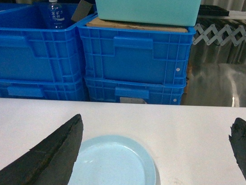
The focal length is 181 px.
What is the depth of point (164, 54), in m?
0.493
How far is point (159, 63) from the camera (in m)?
0.508
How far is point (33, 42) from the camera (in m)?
0.460
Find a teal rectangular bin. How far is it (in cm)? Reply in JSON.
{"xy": [147, 2], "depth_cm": 50.2}
